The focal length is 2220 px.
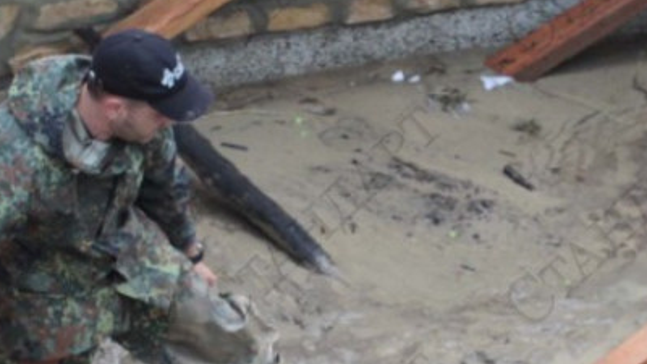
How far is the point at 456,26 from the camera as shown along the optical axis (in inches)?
359

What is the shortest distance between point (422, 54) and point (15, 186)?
12.6ft

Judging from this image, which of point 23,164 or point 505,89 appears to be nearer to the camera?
point 23,164

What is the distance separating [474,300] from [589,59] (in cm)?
186

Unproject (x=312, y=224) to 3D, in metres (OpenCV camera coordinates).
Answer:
(-0.04, 0.15, 8.01)

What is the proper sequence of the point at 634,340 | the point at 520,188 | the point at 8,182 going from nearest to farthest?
1. the point at 8,182
2. the point at 634,340
3. the point at 520,188

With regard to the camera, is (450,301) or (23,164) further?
(450,301)

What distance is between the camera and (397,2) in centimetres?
894

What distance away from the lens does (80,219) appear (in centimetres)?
569

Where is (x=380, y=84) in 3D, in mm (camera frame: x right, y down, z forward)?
(231, -390, 8938)

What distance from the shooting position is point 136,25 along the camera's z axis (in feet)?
27.0

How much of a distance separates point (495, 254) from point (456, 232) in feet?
0.60

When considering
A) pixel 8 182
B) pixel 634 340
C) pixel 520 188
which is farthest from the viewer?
pixel 520 188

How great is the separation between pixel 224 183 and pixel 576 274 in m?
1.30

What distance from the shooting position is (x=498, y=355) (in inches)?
291

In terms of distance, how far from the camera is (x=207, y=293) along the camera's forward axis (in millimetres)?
6039

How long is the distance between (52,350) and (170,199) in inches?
20.6

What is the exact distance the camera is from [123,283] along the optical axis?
5.84 m

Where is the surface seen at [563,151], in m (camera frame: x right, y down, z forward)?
(0.93, -0.12, 8.61)

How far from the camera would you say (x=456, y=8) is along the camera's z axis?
9.07 meters

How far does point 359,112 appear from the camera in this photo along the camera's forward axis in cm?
873

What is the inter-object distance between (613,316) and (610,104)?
1.50 meters

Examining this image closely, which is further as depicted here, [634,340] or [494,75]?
[494,75]
